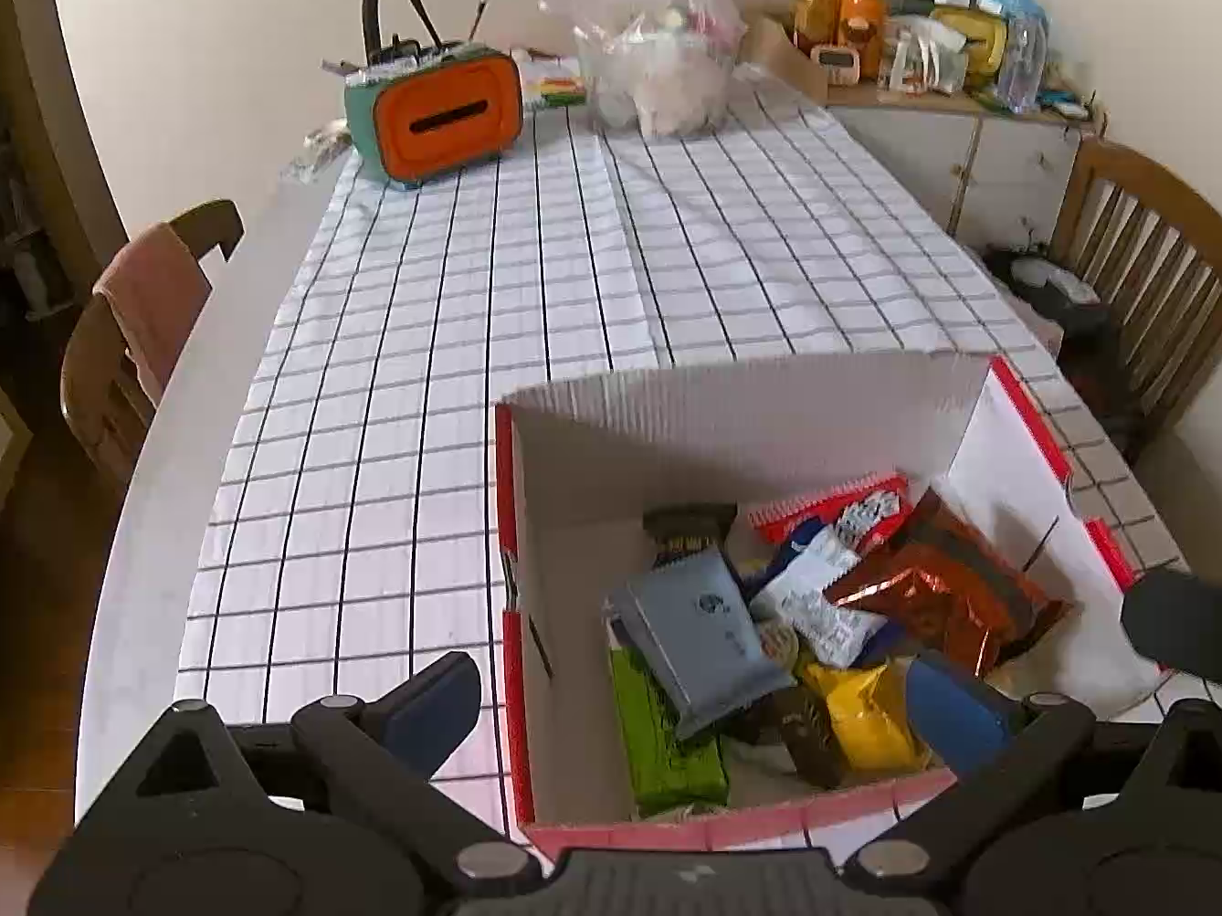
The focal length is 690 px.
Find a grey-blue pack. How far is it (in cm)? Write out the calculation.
Position in the image: (702, 627)
Opposite edges: (647, 668), (748, 610)
Size in pixels = sqrt((748 - 647)**2 + (668 - 610)**2) = 116 px
True size ~ 5.6 cm
Depth = focal length * true size / size in pixels = 690 * 5.6 / 116 = 33.3 cm
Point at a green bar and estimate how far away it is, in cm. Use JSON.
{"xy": [656, 745], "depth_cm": 30.7}
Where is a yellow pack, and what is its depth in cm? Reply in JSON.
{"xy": [858, 710], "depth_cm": 28.8}
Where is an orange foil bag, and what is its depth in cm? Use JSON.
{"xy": [939, 599], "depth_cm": 28.3}
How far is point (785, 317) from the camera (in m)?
0.554
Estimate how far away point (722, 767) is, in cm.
30.5
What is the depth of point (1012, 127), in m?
0.959
